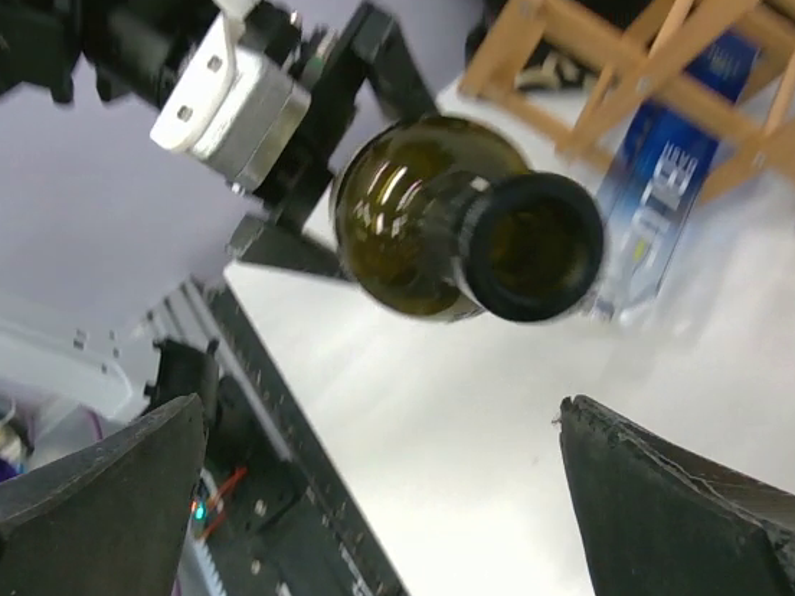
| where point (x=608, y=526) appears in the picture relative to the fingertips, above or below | below |
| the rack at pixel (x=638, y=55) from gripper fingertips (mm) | 410 |
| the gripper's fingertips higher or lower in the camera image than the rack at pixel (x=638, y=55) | lower |
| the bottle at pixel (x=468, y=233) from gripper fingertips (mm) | 49 |
